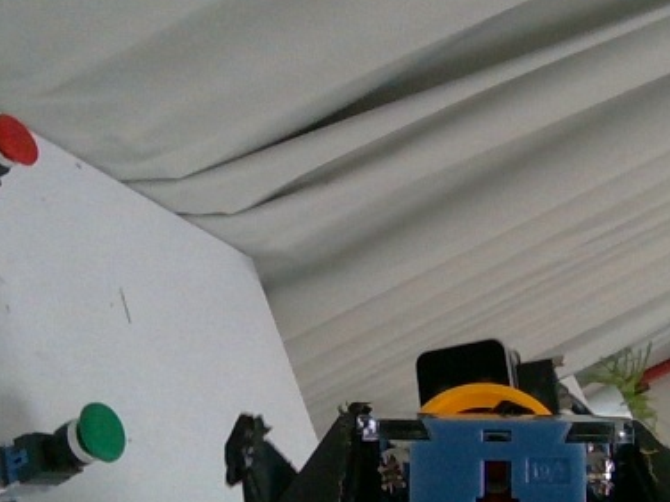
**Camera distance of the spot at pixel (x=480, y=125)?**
The depth is 85 cm.

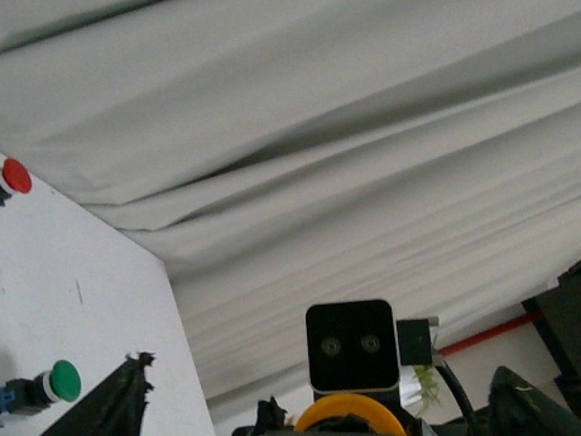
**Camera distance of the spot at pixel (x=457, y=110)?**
The depth is 82 cm.

